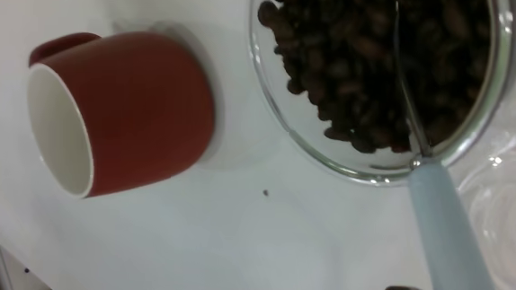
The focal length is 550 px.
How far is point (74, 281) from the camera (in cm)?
64.9
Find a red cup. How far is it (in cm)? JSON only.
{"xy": [121, 108], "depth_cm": 29.2}
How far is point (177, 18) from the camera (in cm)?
33.8
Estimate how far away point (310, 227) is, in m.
0.310
